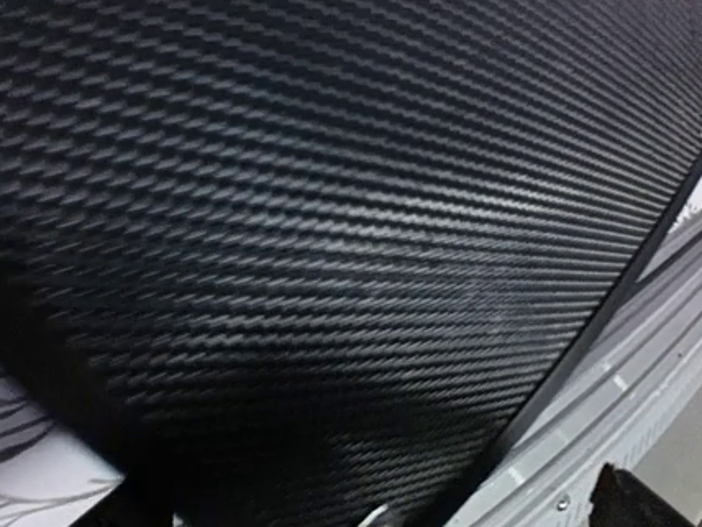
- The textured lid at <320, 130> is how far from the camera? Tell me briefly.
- It's 0.121 m away.
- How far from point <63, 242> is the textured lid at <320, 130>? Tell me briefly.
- Roughly 0.060 m.
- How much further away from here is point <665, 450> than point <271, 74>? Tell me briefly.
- Roughly 0.283 m farther from the camera.
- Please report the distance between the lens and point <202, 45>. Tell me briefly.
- Somewhere near 0.102 m.
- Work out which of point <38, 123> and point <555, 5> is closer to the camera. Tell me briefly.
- Should be point <38, 123>.
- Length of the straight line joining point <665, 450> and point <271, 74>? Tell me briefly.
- I get 0.440 m.
